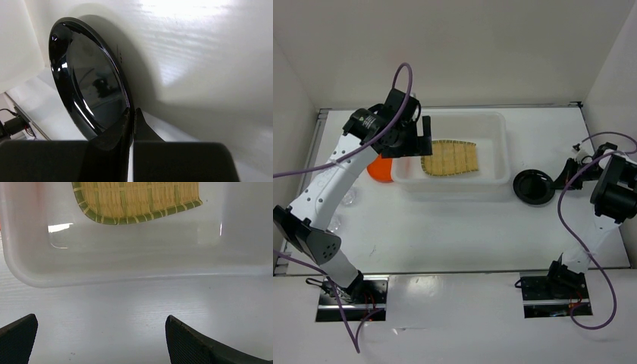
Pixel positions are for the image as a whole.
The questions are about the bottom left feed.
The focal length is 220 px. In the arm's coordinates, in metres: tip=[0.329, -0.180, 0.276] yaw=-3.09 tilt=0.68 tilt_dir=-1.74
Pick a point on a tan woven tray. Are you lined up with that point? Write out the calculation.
Tan woven tray: pixel (137, 183)
Spot straight below the gripper: (84, 282)
Offset right in the picture ≈ 0.096 m
Offset up in the picture ≈ 0.146 m
Picture right, in the arm's axes = (cos(yaw), sin(yaw)) = (cos(-3.09), sin(-3.09)) = (-0.999, -0.052)
Picture up, in the arm's axes = (-sin(yaw), cos(yaw)) = (0.052, -0.999)
Move = offset right * picture right + offset up * picture up = 0.096 * (-0.999, -0.052) + 0.146 * (0.052, -0.999) = (-0.088, -0.151) m
Target = tip + move = (0.329, -0.180) + (-0.088, -0.151) = (0.241, -0.331) m
Length of the move = sqrt((-0.088)^2 + (-0.151)^2) = 0.175 m
Lined up (within 0.02 m)? 0.175 >= 0.02, so no
